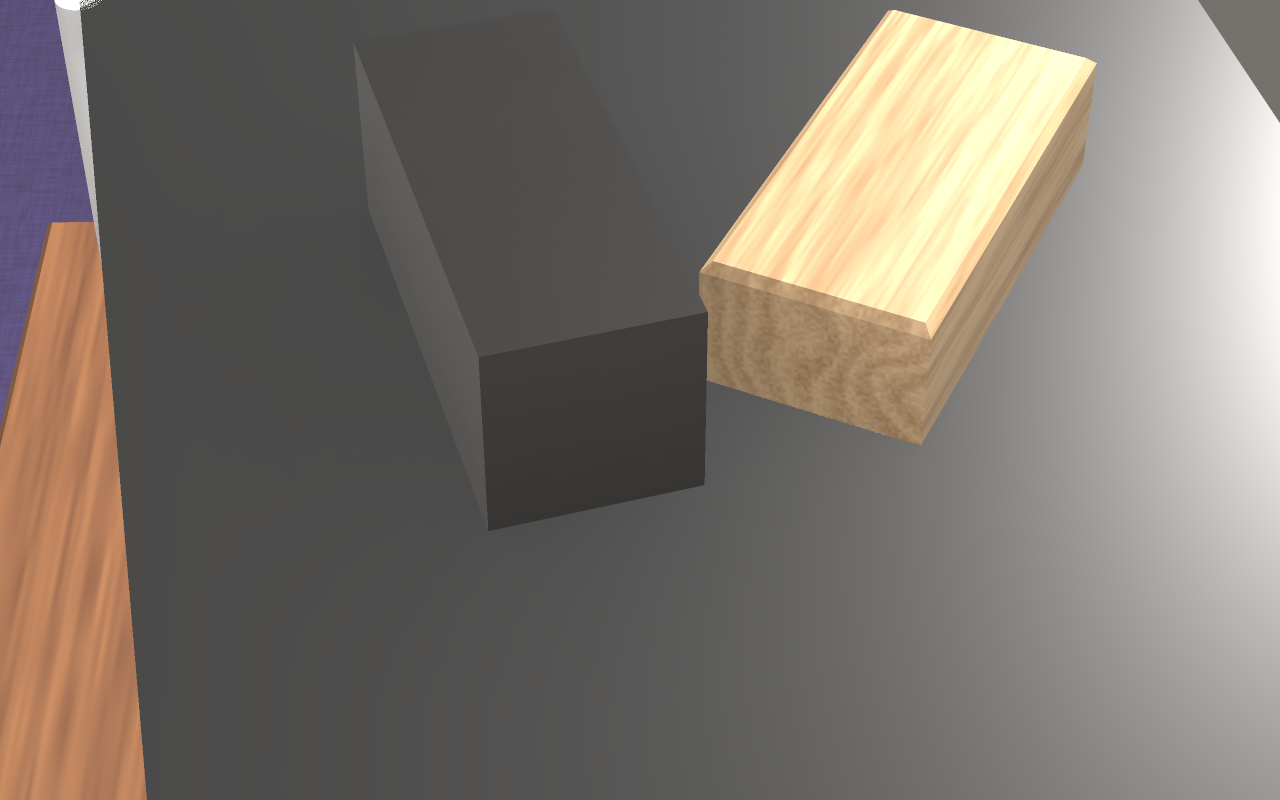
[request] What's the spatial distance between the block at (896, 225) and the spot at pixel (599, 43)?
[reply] It's about 9.4 centimetres.
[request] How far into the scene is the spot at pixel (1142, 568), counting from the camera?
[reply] It's about 35.4 centimetres away.
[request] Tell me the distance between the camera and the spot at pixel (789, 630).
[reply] It's about 34.5 centimetres away.
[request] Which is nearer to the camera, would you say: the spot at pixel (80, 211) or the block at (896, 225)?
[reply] the block at (896, 225)
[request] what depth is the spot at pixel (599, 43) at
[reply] Depth: 44.8 centimetres.
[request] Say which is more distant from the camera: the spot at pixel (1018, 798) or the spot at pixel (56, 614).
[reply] Farther: the spot at pixel (56, 614)
